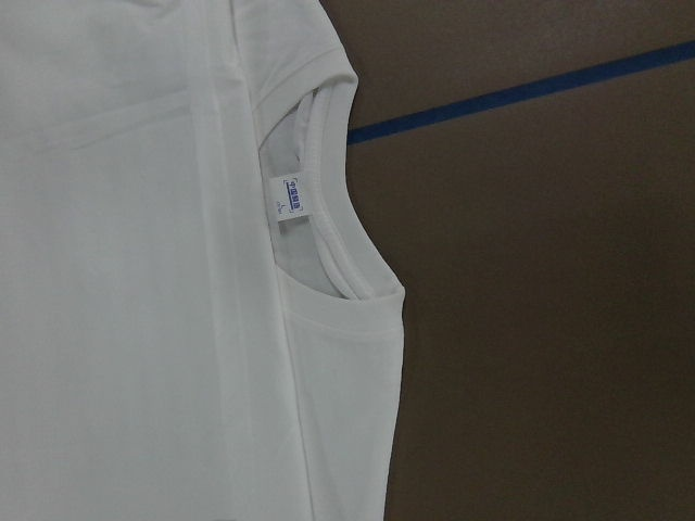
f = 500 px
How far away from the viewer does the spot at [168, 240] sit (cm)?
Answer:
36.8 centimetres
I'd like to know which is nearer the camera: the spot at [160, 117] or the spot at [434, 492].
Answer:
The spot at [434, 492]
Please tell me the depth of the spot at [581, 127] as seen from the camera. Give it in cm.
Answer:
29.4 centimetres
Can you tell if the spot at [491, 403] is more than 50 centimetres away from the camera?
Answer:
Nope
